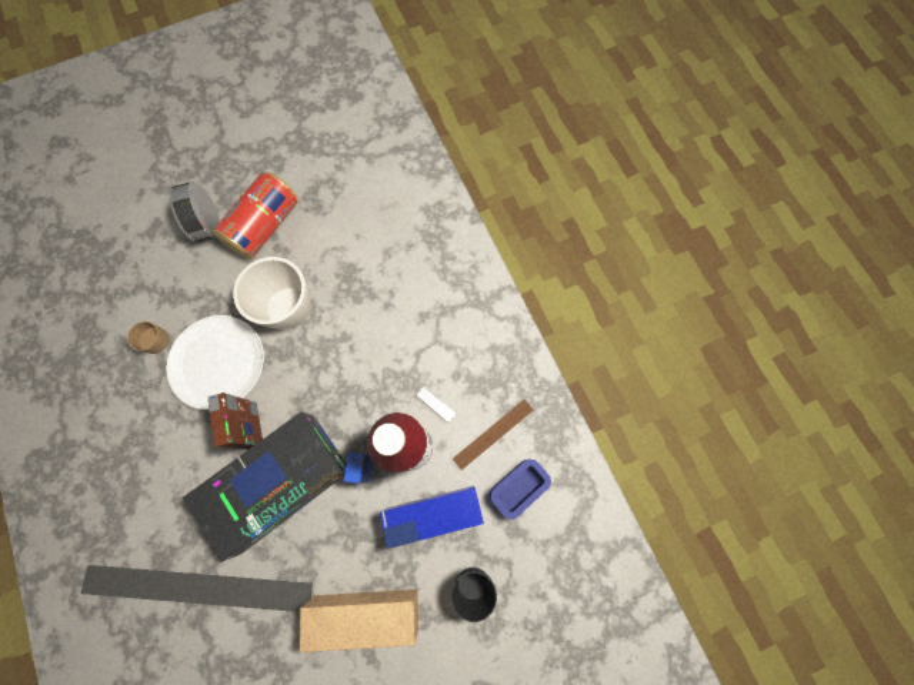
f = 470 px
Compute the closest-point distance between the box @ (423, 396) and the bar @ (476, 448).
4 cm
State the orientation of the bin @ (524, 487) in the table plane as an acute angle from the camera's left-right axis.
40°
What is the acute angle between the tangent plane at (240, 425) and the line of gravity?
0°
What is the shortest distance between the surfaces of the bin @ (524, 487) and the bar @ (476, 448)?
4 cm
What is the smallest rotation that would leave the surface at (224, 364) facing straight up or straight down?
0°
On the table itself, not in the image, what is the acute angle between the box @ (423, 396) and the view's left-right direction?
39°
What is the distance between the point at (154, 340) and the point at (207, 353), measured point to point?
8 cm
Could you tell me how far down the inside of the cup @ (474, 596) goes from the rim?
6 cm
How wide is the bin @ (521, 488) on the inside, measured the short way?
3 cm
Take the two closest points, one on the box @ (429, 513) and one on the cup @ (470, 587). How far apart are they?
5 cm
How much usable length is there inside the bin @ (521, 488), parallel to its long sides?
6 cm
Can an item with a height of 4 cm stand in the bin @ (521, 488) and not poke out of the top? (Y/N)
N
